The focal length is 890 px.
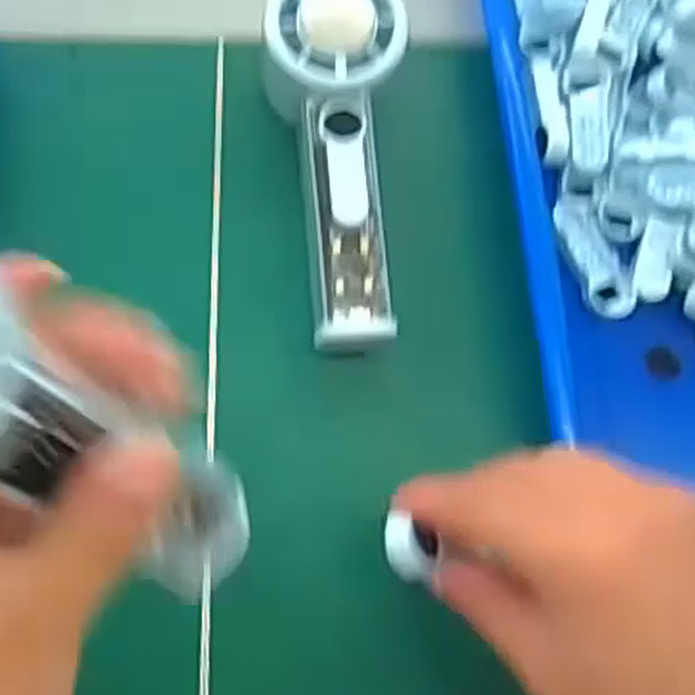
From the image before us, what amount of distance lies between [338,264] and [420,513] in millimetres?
99

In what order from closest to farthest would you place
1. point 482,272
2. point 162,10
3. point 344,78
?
point 344,78 → point 482,272 → point 162,10

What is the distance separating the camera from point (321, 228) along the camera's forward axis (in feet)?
1.150

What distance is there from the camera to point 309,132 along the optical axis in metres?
0.353

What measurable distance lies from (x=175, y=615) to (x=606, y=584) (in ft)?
0.520

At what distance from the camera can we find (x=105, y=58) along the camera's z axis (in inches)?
15.21

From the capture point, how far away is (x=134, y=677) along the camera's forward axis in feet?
1.113

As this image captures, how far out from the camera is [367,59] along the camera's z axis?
13.68 inches

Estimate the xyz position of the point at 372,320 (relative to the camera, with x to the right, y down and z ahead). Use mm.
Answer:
(8, -11, 346)

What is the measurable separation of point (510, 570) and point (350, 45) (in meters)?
0.198

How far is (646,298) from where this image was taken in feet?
1.270

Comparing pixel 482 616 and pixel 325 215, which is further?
pixel 325 215

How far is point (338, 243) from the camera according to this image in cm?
35.0

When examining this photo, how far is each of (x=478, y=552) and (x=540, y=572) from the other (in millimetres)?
22

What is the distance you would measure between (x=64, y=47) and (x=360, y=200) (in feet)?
0.521

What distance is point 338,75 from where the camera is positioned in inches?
13.53

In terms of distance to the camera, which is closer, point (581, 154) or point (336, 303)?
point (336, 303)

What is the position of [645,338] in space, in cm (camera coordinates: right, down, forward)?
(12.0, -0.6, 38.9)

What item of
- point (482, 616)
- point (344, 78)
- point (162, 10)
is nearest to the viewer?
point (482, 616)

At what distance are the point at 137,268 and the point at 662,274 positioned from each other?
0.225 meters

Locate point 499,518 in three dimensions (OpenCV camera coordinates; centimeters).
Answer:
(4.4, 4.9, 28.5)

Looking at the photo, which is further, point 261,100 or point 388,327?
point 261,100

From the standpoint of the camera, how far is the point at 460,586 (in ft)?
0.997
